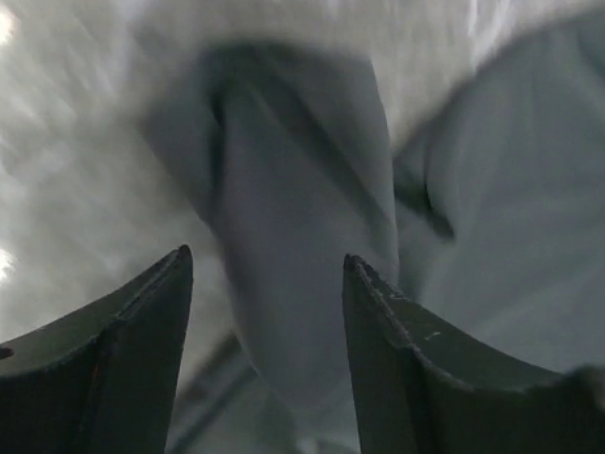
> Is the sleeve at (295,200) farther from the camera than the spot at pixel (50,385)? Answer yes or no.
yes
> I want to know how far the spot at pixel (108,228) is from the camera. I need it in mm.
191
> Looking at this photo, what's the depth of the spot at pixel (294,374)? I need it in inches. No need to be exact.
9
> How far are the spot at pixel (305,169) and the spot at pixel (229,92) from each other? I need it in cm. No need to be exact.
4
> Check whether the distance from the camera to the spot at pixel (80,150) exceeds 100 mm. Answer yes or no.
yes
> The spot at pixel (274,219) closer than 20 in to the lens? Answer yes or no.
yes
